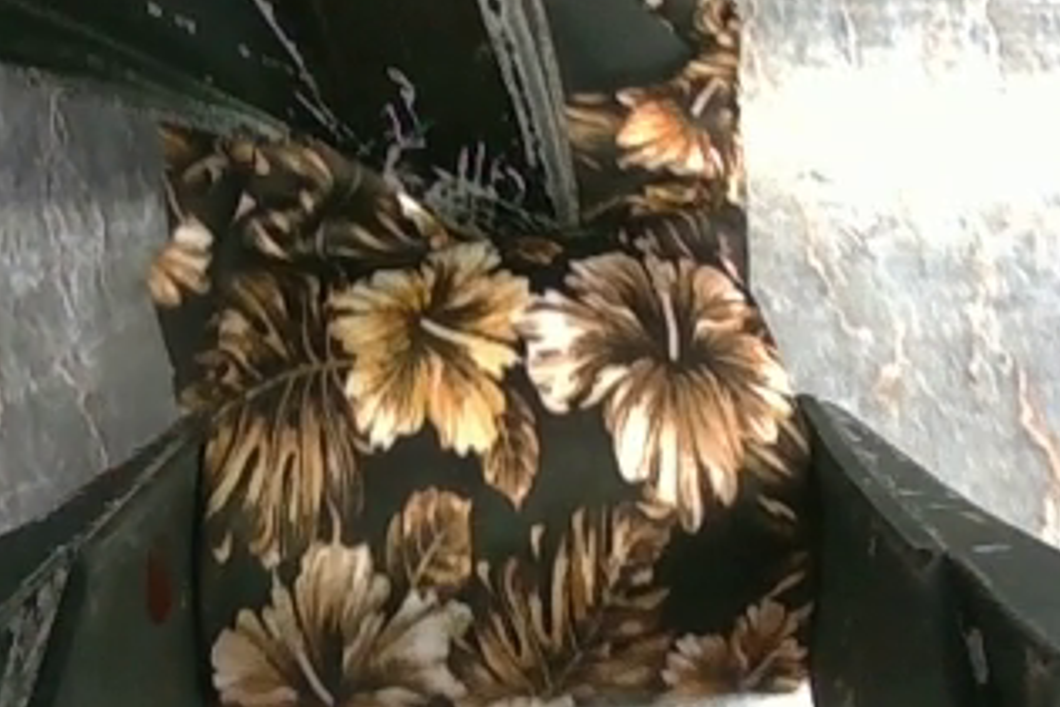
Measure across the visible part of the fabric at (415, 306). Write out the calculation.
Actual size ≈ 7.3 cm
Edge pixels: (169, 343), (745, 257)
Size in pixels = √((745 - 169)² + (343 - 257)²) = 582 px
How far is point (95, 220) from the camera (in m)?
0.183
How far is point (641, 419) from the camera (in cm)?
14.2
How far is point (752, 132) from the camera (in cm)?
18.6
